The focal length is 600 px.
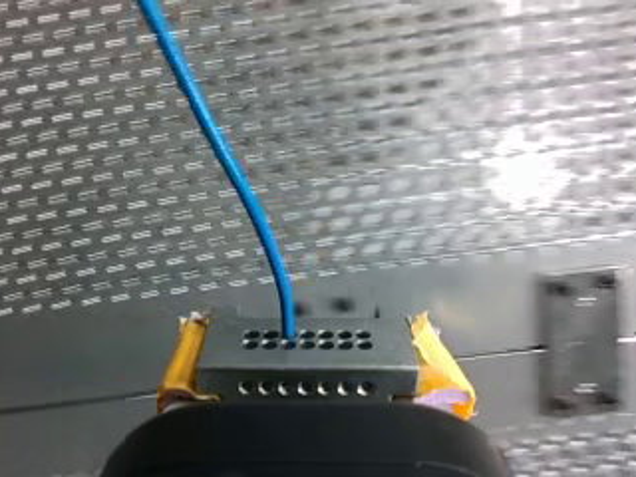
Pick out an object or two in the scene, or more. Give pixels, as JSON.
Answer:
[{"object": "dark grey connector", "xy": [309, 368]}, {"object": "blue cable", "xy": [217, 150]}]

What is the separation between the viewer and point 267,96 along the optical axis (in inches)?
14.97

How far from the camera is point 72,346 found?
40.1 centimetres

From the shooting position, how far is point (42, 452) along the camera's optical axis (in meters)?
0.411

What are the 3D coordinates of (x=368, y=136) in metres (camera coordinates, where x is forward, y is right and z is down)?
(0.384, 0.032, -0.065)

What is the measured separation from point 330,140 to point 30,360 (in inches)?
9.94

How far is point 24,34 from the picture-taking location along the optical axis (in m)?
0.372

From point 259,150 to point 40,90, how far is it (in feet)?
0.468

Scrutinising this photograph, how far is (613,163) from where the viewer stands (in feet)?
1.276

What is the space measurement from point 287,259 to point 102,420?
17.2 centimetres

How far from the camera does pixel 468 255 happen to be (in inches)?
15.60

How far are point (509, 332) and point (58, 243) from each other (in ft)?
1.004

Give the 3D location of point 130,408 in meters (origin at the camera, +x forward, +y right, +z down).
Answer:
(0.408, -0.130, 0.118)

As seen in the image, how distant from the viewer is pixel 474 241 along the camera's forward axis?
396mm

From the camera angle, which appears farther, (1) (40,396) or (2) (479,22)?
(1) (40,396)

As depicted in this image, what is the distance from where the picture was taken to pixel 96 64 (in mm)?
375

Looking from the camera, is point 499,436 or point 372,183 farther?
point 499,436
